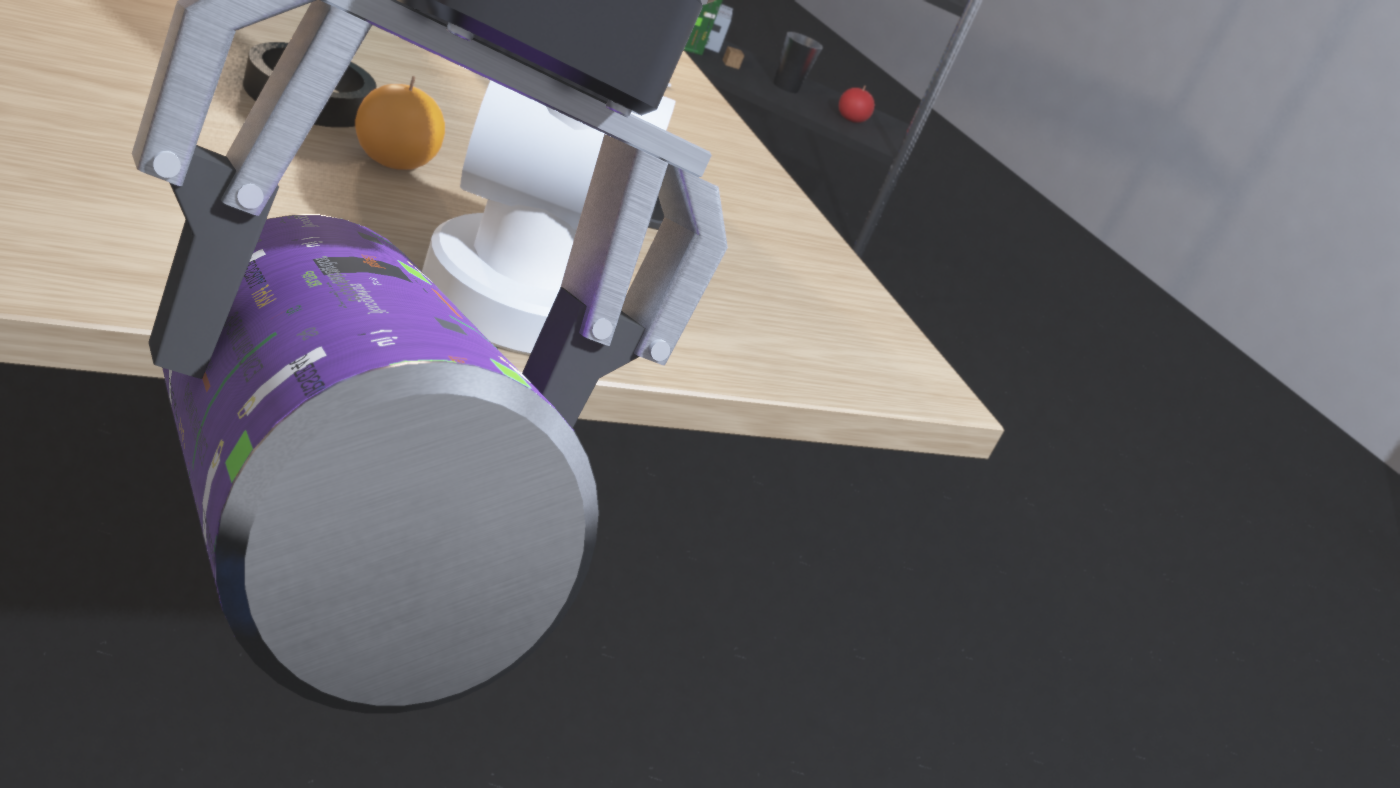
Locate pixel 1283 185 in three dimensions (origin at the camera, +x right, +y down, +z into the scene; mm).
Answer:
(1429, -510, 3231)

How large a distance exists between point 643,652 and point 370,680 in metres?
1.36

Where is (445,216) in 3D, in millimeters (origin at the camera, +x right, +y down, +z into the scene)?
(-178, -124, 925)

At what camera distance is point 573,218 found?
0.78 metres

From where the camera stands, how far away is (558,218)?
0.78m

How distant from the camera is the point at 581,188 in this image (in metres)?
0.76

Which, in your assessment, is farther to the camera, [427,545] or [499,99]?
[499,99]

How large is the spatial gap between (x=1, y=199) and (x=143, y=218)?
2.93 inches

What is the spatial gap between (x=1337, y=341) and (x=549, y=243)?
280.9cm

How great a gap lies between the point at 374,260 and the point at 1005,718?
156.3cm

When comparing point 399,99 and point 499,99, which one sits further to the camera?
point 399,99

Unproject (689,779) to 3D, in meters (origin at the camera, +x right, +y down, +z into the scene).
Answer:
(-0.011, 0.414, 1.416)

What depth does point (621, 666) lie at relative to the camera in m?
1.53

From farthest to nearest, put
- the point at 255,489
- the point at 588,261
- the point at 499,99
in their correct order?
1. the point at 499,99
2. the point at 588,261
3. the point at 255,489

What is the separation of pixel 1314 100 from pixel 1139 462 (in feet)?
4.05

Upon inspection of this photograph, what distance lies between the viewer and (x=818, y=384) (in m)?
0.91

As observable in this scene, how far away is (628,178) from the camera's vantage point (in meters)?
0.27

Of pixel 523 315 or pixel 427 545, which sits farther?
pixel 523 315

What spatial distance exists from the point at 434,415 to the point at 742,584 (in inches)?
61.04

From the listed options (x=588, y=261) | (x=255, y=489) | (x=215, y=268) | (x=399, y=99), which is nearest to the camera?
(x=255, y=489)

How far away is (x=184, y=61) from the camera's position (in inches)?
9.04

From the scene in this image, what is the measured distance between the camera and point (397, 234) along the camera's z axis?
2.876 ft

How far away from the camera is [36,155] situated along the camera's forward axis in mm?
795
